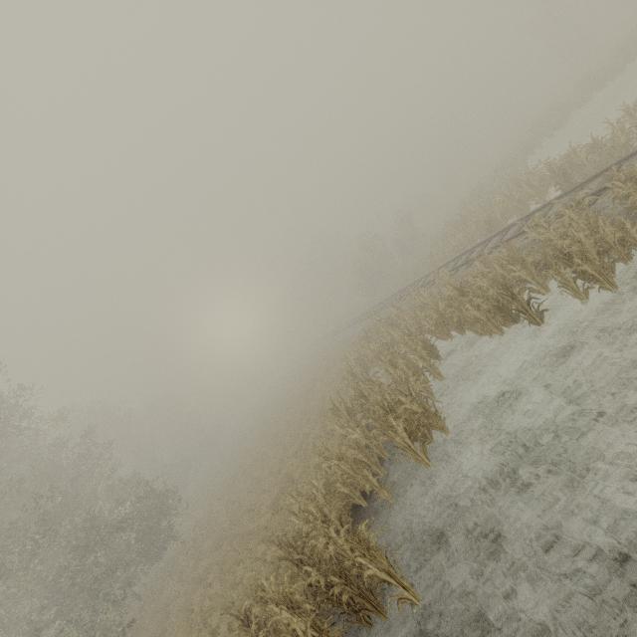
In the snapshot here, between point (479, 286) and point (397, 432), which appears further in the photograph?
point (479, 286)

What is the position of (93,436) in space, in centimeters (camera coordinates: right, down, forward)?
(-1649, 863, 2330)

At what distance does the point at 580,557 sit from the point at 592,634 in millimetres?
861

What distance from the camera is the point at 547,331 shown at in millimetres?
8734

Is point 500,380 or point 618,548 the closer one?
point 618,548

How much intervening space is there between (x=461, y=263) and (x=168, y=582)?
23973 millimetres

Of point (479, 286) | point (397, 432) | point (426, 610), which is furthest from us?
point (479, 286)

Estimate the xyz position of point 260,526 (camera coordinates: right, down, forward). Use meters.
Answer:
(-2.54, 9.07, 13.91)

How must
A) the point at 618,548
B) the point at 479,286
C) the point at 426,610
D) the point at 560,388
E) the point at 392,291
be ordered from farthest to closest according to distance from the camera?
the point at 392,291, the point at 479,286, the point at 560,388, the point at 426,610, the point at 618,548

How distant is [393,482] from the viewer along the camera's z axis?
9.06 meters

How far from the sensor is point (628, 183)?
7.59 m

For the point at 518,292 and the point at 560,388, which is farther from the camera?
the point at 518,292

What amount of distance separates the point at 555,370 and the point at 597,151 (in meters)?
11.4

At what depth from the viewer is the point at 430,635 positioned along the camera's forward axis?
17.1ft

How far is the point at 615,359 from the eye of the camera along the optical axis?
6.37m

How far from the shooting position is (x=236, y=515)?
18422 mm

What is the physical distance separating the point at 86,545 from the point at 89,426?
9152mm

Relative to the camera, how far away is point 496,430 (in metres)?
7.46

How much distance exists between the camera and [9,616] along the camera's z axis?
16.1m

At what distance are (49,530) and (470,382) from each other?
21182 mm

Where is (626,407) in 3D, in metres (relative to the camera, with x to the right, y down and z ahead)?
(5.30, 1.53, 5.48)
